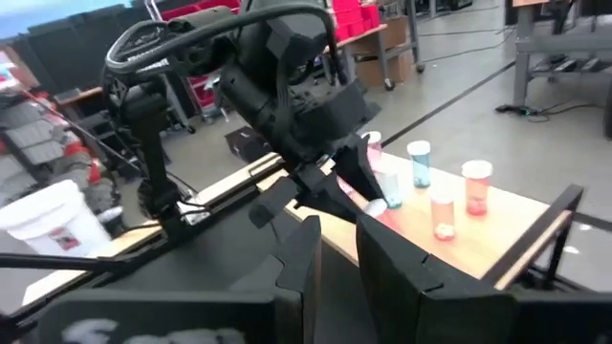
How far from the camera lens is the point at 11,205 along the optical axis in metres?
1.939

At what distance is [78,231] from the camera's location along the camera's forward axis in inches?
82.73

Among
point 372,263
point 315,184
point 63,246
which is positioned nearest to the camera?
point 372,263

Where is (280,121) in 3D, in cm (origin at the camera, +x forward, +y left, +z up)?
(28.4, 2.4, 4.8)

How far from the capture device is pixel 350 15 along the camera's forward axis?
289.1 centimetres

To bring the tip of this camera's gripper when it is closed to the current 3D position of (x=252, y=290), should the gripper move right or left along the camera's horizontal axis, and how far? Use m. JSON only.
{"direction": "left", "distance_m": 0.021}

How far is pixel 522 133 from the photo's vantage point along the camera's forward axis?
2.291 m

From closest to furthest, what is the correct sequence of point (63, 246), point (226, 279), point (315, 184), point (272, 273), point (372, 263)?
point (272, 273)
point (372, 263)
point (315, 184)
point (226, 279)
point (63, 246)

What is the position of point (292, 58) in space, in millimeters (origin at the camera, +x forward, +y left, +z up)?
(252, 12, 94)

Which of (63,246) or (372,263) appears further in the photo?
(63,246)

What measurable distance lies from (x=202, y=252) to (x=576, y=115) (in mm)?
2808

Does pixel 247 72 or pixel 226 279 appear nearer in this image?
pixel 247 72

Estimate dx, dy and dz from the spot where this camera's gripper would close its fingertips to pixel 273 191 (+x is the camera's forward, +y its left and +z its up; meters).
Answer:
(0.146, 0.039, 0.004)

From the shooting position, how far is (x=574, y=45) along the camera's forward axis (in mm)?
2150

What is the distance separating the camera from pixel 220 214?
76.9 cm

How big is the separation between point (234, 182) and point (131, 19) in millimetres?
4206

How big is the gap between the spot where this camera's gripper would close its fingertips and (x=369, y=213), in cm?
20.4

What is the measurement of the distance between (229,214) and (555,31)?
9.414 feet

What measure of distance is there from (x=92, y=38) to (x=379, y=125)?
3548 millimetres

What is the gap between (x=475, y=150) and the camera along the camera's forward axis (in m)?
2.275

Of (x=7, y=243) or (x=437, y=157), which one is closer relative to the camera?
(x=437, y=157)

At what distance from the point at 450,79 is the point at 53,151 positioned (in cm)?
378.2

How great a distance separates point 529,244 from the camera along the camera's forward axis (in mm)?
270

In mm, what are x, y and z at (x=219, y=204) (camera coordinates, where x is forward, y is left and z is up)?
(796, 226, -81)

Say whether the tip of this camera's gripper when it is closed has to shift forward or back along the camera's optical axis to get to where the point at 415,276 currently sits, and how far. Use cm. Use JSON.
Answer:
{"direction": "back", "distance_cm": 4.7}

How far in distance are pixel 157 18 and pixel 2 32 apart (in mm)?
1612

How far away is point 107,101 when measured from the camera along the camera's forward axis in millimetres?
455
